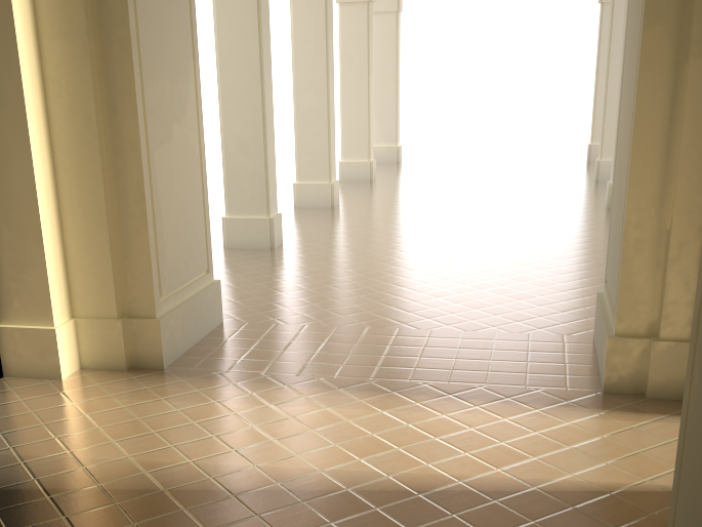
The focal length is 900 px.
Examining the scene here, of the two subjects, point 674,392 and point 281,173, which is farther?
point 281,173

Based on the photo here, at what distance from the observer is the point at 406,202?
16.6 m

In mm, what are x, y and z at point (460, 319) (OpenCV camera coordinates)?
(1060, 544, 8747)

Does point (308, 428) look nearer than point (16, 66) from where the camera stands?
Yes

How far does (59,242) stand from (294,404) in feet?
7.76

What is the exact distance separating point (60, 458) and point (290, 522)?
177 cm

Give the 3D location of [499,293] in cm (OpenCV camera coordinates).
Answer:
(159, 33, 974)

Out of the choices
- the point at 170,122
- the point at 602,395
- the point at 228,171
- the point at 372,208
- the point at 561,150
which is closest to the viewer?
the point at 602,395

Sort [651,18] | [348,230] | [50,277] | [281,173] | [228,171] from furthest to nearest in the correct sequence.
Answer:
[281,173] > [348,230] > [228,171] > [50,277] > [651,18]

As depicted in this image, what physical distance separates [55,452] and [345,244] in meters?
7.41

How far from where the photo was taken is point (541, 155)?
2471 cm

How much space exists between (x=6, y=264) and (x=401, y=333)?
3.47 metres

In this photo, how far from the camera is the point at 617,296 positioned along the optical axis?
6.63m

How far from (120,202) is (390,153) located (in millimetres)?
16705

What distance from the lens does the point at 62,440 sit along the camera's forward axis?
5897mm

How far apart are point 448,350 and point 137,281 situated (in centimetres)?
269

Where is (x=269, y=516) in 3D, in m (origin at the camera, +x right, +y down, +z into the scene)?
(-0.45, 1.38, 4.80)

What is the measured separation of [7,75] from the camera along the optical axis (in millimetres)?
6740

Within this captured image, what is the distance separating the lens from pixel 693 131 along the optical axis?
20.3 ft

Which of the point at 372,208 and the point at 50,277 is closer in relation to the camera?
the point at 50,277

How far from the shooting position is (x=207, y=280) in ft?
27.9

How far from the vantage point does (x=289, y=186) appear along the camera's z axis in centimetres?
1941

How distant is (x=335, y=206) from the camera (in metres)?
16.3
